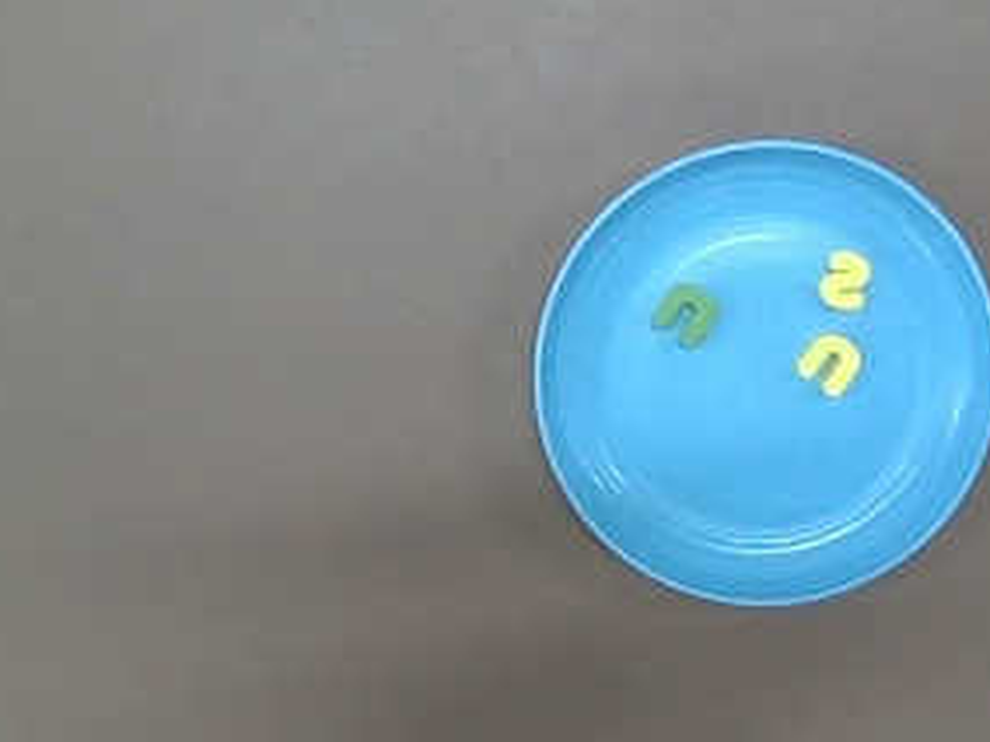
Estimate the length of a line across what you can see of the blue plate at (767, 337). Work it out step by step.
Actual size ≈ 19.7 cm
Edge pixels: (769, 141), (769, 603)
Apparent size = 603 - 141 = 462 px
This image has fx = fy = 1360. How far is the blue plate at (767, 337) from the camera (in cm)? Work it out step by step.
Depth = focal length · actual size / apparent size = 1360 · 19.7 / 462 = 58.0 cm
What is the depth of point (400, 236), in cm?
57.9
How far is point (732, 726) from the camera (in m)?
0.620
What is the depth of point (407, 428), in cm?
59.2
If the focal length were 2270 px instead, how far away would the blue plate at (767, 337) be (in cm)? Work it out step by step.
Depth = focal length · actual size / apparent size = 2270 · 19.7 / 462 = 96.8 cm
